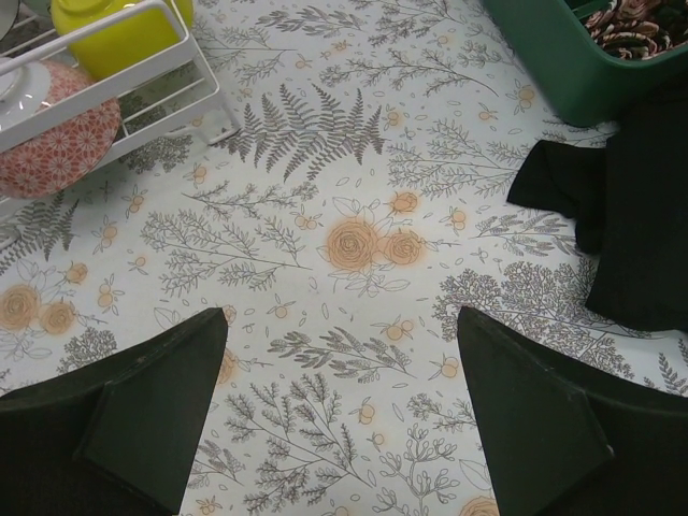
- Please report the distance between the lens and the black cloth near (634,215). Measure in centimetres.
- 28 centimetres.
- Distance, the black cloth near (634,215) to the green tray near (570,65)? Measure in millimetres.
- 120 millimetres.
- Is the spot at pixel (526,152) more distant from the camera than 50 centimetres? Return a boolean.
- False
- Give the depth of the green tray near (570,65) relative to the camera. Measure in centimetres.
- 31 centimetres.
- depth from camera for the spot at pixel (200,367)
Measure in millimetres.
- 122 millimetres.
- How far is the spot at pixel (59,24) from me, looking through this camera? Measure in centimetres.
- 31 centimetres.
